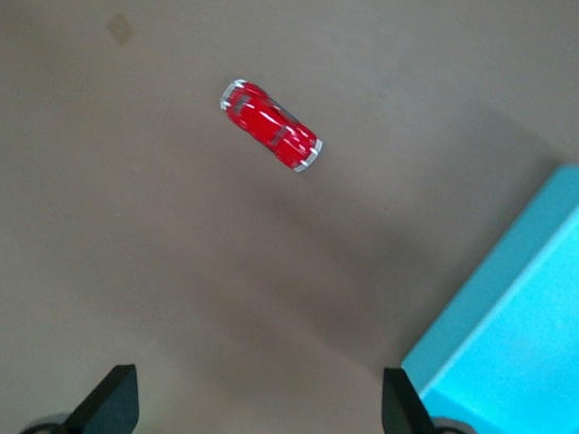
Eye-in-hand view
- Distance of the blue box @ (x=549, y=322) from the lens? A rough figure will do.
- 47 centimetres
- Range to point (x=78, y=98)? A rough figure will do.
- 49 centimetres
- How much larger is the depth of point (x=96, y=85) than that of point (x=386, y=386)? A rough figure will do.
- 34 centimetres
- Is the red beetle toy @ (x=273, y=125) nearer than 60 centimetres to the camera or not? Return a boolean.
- true
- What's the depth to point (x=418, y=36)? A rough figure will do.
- 42 centimetres
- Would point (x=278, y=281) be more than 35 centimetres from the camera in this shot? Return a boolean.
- true
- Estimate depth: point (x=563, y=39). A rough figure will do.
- 41 centimetres
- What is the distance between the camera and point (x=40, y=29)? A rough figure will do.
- 47 centimetres
